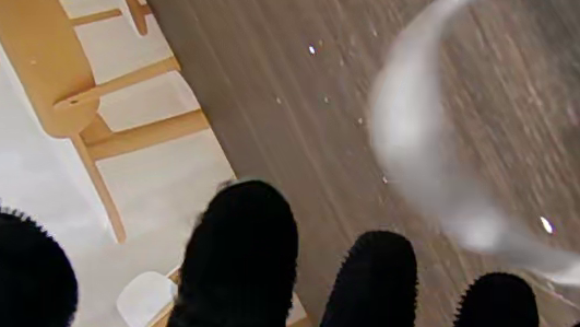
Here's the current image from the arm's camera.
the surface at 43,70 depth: 44 centimetres.
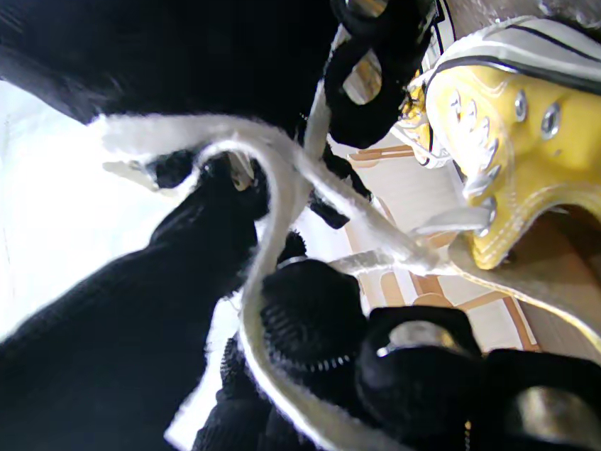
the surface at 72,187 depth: 72 centimetres.
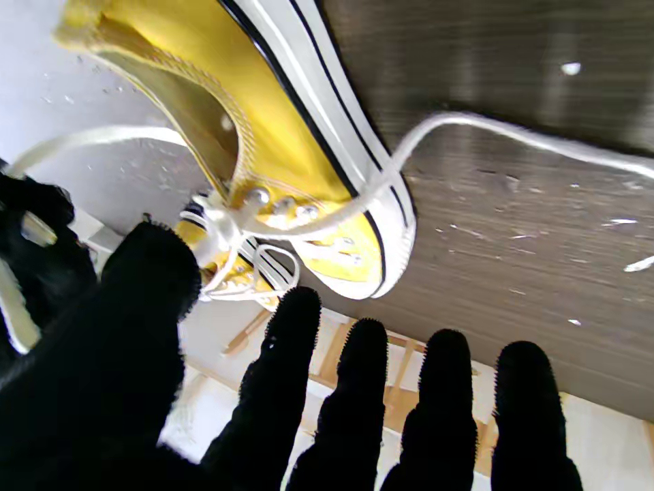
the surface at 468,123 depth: 17 centimetres.
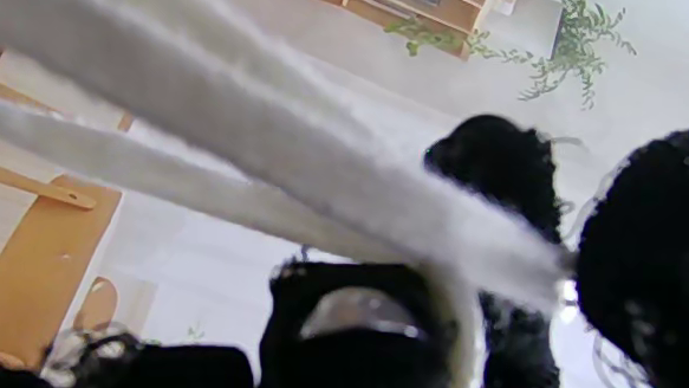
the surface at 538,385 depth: 9 centimetres.
